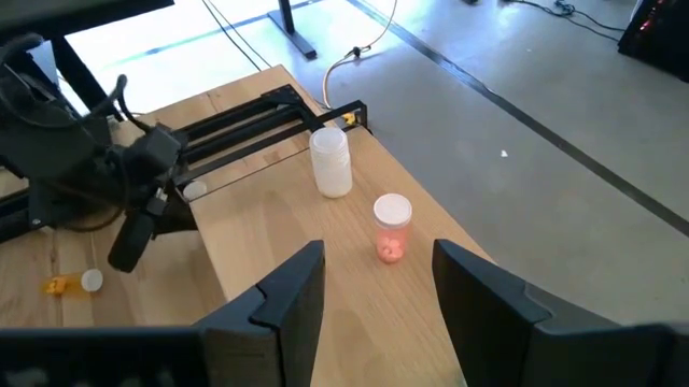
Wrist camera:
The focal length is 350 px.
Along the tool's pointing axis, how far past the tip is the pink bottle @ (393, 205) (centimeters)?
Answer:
Roughly 12.8cm.
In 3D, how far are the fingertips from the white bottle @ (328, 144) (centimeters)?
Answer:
19.1cm in a straight line.
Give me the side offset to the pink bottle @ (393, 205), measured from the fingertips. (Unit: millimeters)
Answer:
My estimate is 18mm to the right.
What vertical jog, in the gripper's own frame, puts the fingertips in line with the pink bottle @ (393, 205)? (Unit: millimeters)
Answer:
Shift 38mm down.
